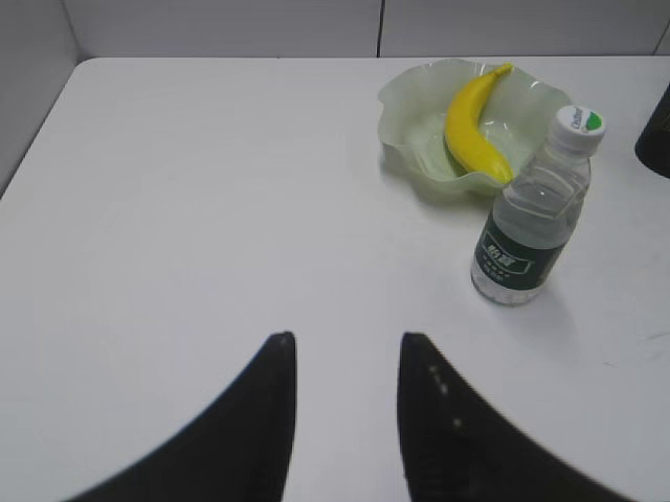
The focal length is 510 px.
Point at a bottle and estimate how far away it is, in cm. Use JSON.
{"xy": [529, 224], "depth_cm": 33.7}
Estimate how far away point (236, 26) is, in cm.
67.1
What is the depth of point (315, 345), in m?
0.387
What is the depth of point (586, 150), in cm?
29.4
